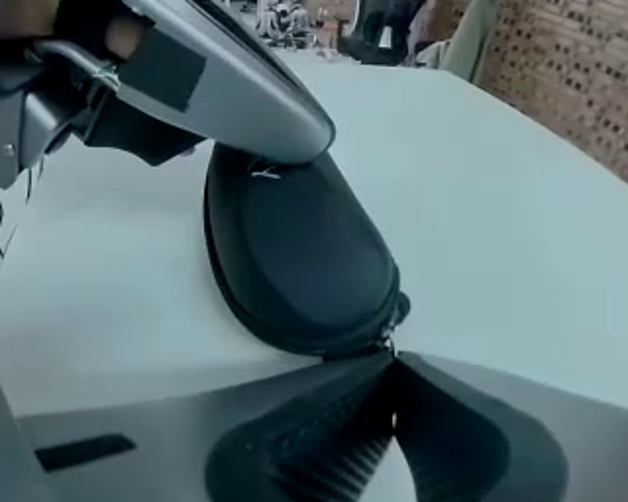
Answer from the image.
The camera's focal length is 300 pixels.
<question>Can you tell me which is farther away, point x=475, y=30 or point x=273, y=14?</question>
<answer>It would be point x=273, y=14.</answer>
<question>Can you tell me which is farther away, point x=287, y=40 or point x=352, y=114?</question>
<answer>It would be point x=287, y=40.</answer>
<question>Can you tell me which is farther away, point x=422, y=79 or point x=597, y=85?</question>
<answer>It would be point x=597, y=85.</answer>
